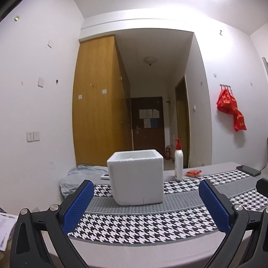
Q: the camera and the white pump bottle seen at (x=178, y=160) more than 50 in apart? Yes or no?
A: No.
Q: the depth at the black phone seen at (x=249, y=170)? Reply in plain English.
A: It's roughly 17.4 in from the lens.
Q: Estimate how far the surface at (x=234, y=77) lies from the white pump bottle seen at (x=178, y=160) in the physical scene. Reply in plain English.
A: Around 71.1 in.
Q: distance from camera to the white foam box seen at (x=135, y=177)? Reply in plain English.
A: Roughly 14.5 in from the viewpoint.
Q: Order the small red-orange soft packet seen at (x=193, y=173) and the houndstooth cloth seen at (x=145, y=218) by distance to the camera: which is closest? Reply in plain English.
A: The closer one is the houndstooth cloth.
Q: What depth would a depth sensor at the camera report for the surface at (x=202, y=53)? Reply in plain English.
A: Around 53.3 in.
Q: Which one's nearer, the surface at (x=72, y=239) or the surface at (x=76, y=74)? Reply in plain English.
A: The surface at (x=72, y=239) is nearer.
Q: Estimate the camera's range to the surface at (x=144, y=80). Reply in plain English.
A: Depth: 152.7 in.
